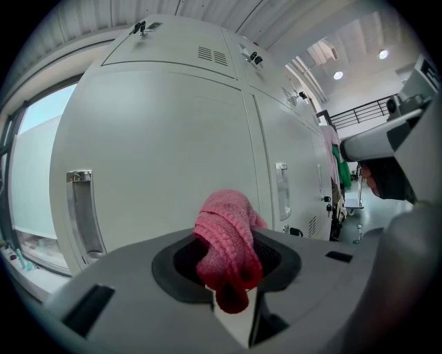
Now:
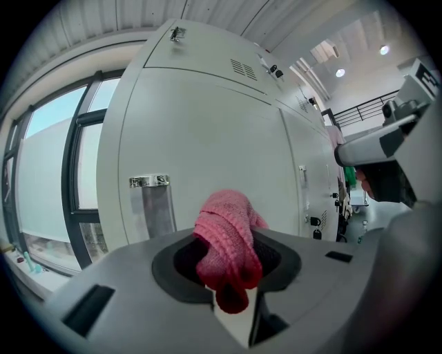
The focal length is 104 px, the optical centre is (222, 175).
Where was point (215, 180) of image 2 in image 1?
[139, 178]
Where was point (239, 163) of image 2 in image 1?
[175, 157]
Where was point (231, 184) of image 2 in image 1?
[159, 183]
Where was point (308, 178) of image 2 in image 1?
[288, 179]
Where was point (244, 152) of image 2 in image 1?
[185, 143]
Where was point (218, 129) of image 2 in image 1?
[153, 117]
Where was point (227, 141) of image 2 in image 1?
[162, 130]
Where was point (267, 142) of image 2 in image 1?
[225, 132]
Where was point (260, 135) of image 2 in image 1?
[215, 122]
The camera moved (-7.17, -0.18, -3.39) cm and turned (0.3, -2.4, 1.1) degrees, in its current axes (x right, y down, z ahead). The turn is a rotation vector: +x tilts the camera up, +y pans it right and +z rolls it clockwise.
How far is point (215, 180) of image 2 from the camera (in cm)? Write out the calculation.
In image 1: (139, 178)
Lens distortion: too large to triangulate
Depth by eye ~ 12.6 cm
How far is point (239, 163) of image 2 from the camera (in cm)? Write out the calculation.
In image 1: (175, 157)
Lens distortion: small
With the camera's turn undone = (175, 157) rotated by (-0.3, 2.4, -1.1) degrees = (180, 159)
Parallax in x = 180 - 239 = -59 px
Pixels from centre = 180 - 222 = -42 px
Depth = (focal length * move right - pixels from centre * move ahead) / parallax = (104 * (-7.17) - (-42) * (-3.39)) / (-59) = (-745.68 - 142.38) / (-59) = -888.06 / (-59) = 15.1 cm
